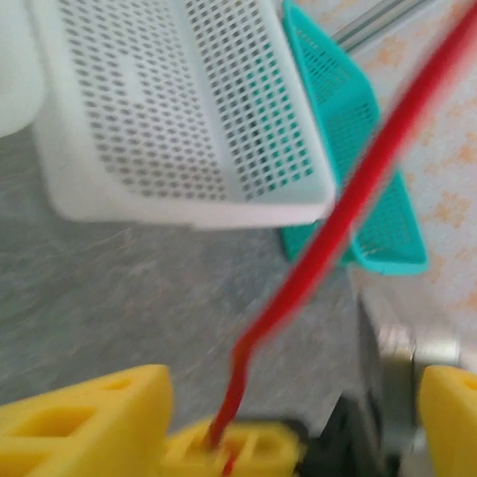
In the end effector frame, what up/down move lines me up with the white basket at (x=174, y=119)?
1 cm up
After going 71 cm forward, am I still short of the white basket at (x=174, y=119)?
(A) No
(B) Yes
A
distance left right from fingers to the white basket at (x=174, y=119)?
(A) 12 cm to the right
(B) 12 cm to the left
B
